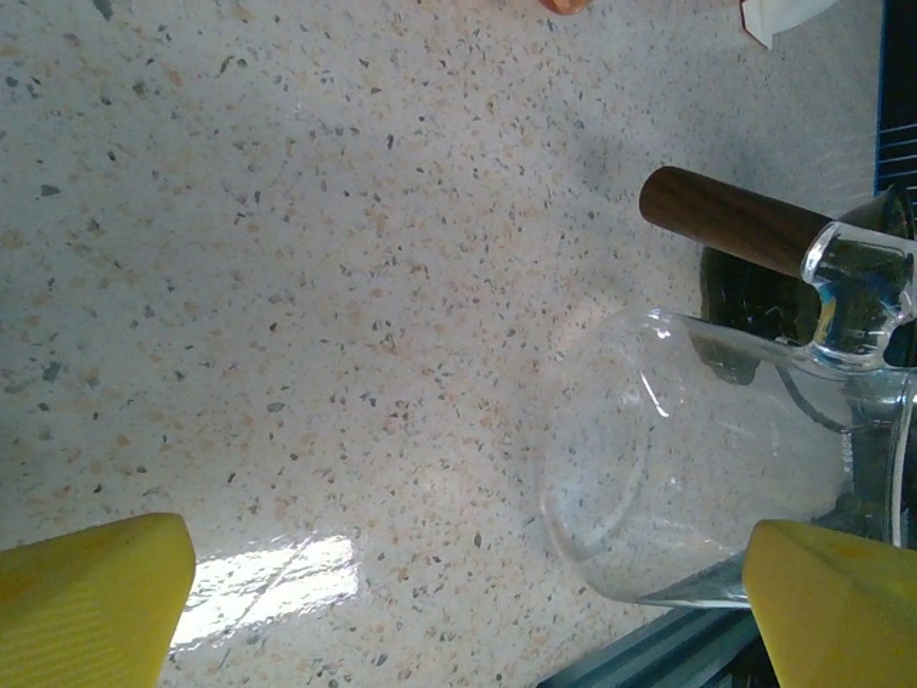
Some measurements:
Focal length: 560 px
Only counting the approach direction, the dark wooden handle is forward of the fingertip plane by 4.3 in.
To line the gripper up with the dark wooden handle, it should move 3.6 in right and 1.0 in up.
